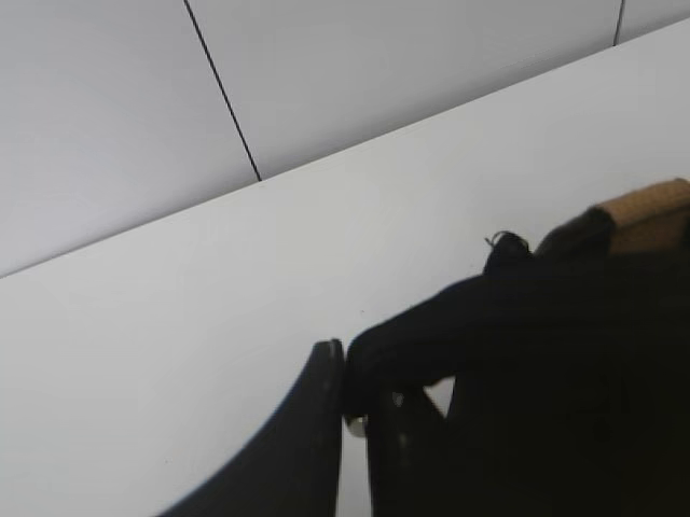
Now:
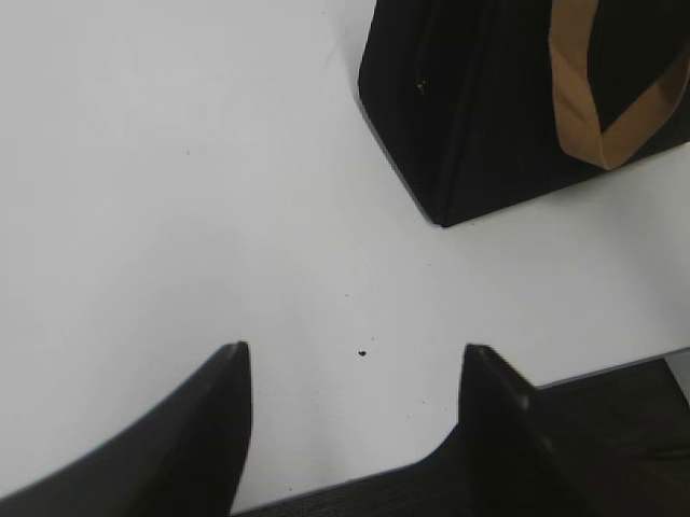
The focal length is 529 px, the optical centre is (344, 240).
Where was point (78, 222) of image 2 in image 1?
out of view
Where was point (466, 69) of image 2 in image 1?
out of view
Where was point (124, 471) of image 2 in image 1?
on the gripper
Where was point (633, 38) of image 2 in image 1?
out of view
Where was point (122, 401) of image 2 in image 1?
out of view
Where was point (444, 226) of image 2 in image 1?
out of view
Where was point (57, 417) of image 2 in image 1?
out of view
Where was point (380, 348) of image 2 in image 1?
out of view
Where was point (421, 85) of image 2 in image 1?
out of view
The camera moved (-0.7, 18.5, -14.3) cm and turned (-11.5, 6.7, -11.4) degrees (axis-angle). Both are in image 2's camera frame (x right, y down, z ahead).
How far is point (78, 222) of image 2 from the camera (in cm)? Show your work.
In image 1: out of view, so can't triangulate
Depth ~ 39.5 cm
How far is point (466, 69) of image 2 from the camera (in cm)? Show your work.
In image 1: out of view, so can't triangulate
Depth ~ 31.0 cm
